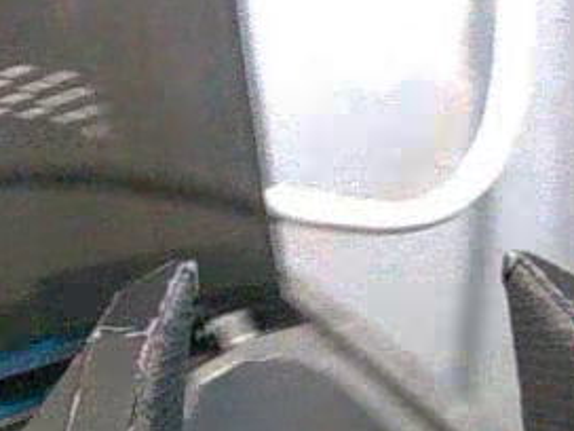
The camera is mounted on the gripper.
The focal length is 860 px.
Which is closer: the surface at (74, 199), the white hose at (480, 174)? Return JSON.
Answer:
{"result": "surface at (74, 199)"}
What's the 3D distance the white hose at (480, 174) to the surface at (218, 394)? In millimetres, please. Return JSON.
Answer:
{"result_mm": 320}
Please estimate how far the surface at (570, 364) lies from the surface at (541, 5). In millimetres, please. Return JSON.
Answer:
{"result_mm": 589}
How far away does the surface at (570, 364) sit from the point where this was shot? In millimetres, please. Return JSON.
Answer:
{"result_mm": 88}
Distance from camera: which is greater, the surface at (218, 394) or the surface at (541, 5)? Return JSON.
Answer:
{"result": "surface at (541, 5)"}
